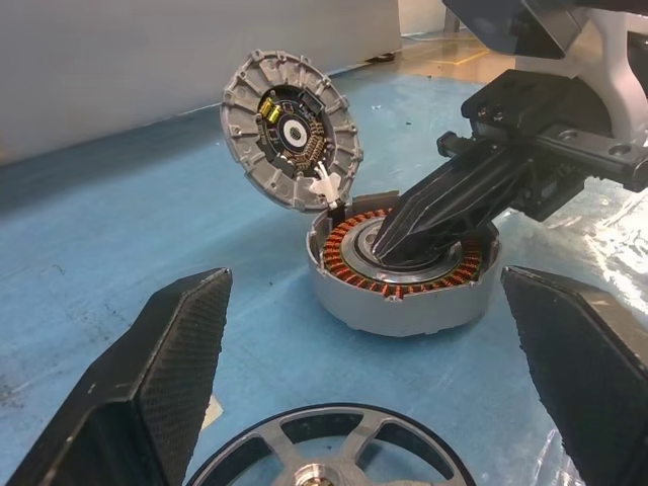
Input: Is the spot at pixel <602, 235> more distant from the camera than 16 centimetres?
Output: Yes.
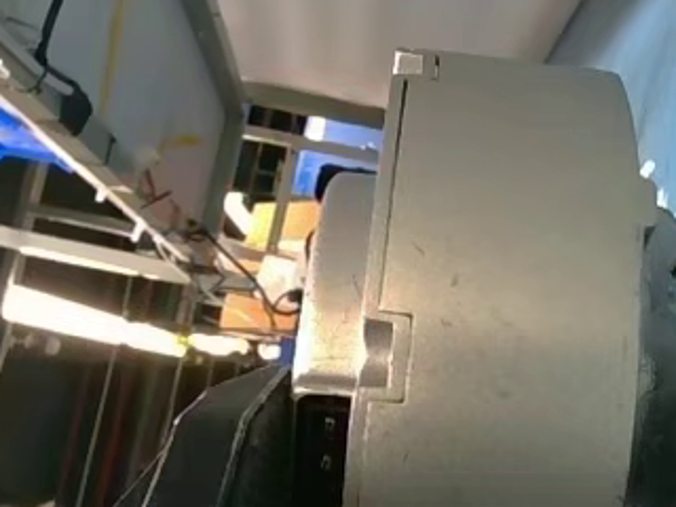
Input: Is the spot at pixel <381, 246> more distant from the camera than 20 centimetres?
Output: No.
